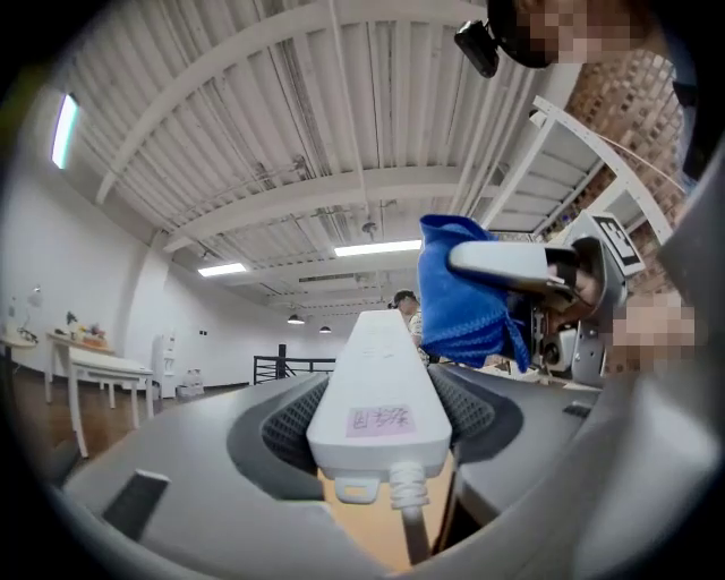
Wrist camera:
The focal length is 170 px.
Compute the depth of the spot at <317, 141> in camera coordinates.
Roughly 52.6 in
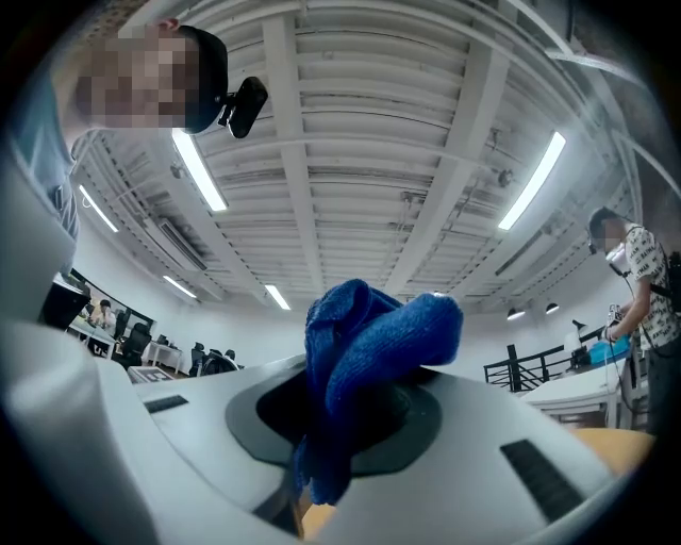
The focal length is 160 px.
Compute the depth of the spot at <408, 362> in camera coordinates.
Roughly 2.7 in
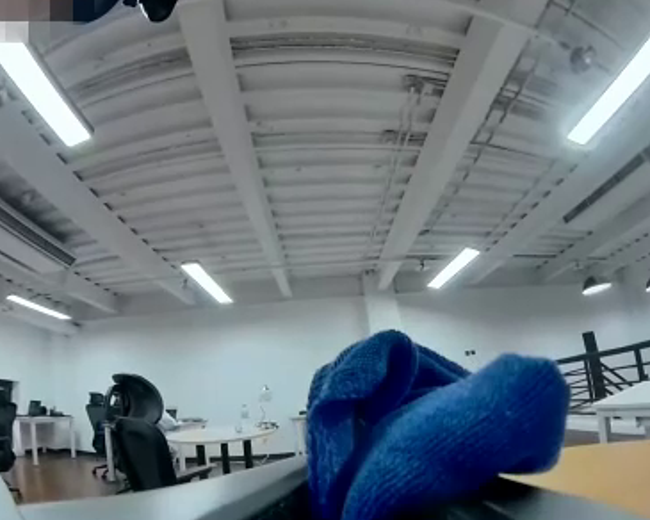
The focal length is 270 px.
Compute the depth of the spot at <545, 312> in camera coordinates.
Roughly 141.3 in
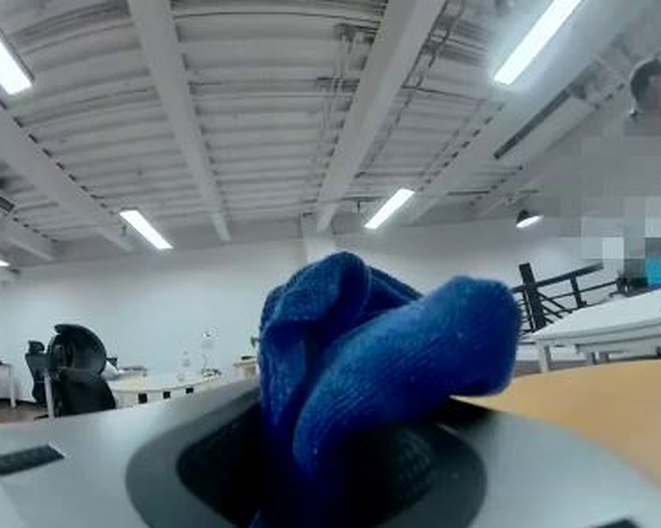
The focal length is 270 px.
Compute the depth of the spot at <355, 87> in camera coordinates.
Roughly 79.0 in
